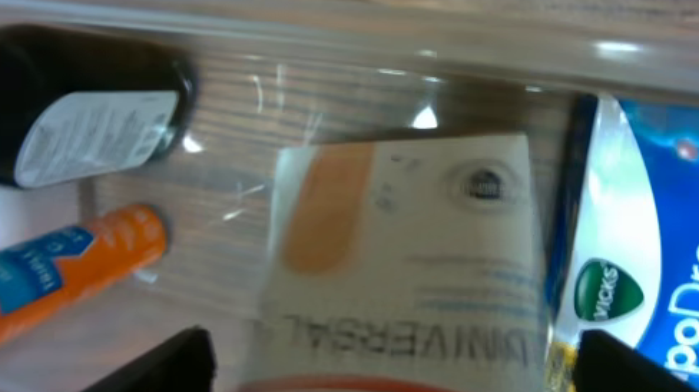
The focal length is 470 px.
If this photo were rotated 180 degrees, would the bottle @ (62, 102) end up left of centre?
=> No.
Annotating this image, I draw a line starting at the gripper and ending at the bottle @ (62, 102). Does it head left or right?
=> Left.
